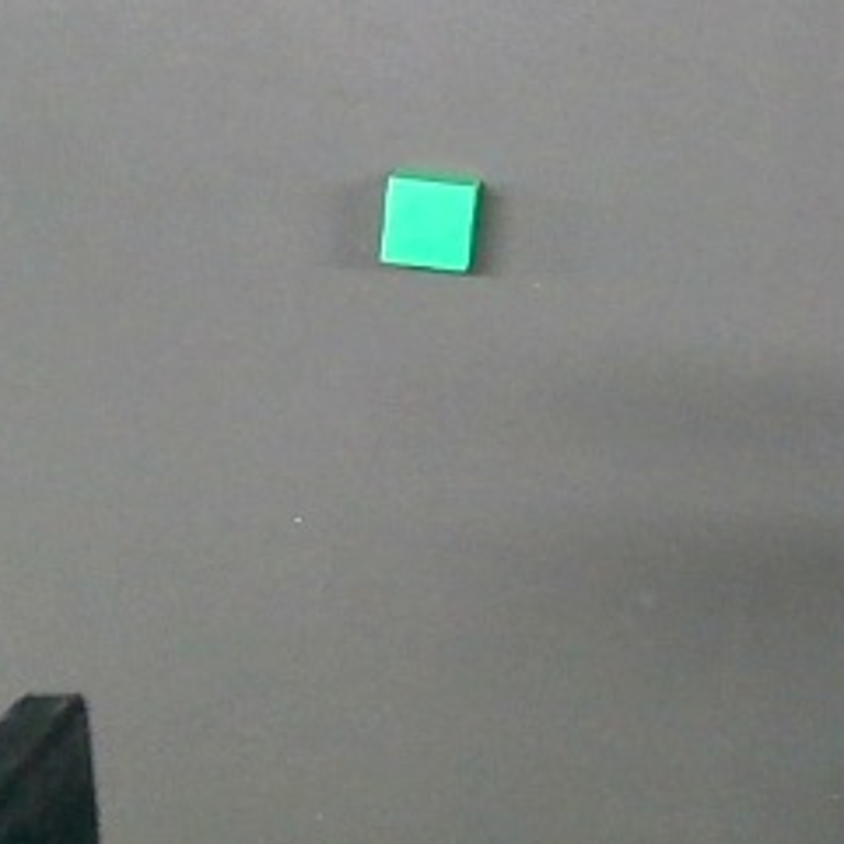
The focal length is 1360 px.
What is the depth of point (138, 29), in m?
0.57
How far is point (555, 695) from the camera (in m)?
0.62
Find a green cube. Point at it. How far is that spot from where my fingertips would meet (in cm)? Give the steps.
Where the fingertips would meet: at (493, 780), depth ~ 16.4 cm
Green cube: at (432, 208), depth ~ 55.6 cm
Forward = object depth - fingertip depth = 55.6 - 16.4 = 39.2 cm
Right of the fingertips ~ -4.9 cm
Down from the fingertips ~ -8.6 cm
Total distance = sqrt(forward**2 + right**2 + down**2) = sqrt(39.2**2 + (-4.9)**2 + (-8.6)**2) = 40.4 cm
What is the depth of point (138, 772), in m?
0.62
